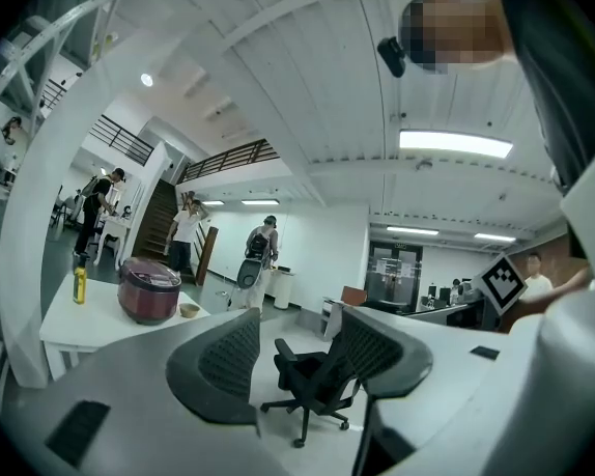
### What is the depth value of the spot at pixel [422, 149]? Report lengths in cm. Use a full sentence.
Measured from the camera, the spot at pixel [422, 149] is 153.3 cm away.

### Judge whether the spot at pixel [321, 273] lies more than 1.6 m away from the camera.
yes

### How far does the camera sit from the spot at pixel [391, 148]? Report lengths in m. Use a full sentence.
In camera coordinates, the spot at pixel [391, 148] has a depth of 1.715 m.

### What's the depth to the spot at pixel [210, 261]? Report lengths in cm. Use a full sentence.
The distance from the camera to the spot at pixel [210, 261] is 477.6 cm.

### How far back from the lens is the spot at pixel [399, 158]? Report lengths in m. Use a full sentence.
From the lens, the spot at pixel [399, 158] is about 1.811 m away.

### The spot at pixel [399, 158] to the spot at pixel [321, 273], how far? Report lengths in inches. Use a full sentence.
The segment joining the spot at pixel [399, 158] and the spot at pixel [321, 273] has a length of 99.1 in.

